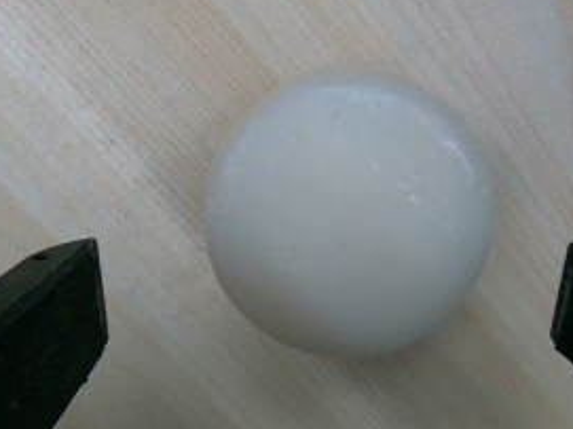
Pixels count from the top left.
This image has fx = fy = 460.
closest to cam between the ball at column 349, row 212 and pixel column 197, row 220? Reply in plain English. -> The ball at column 349, row 212, it seems.
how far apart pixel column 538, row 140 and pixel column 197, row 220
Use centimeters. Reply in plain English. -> About 10.0 cm, straight-line.
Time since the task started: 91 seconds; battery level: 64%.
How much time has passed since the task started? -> 91 seconds.
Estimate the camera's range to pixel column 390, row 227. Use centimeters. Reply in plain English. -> Maybe 9.6 cm.
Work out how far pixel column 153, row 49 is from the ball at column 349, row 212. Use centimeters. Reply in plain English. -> They're about 7.5 cm apart.
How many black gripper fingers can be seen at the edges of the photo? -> Two.
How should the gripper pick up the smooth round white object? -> Center the fingers around its widest part and close them gently so it doesn't slip or roll away.
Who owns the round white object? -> I can't tell from the photo who owns it.
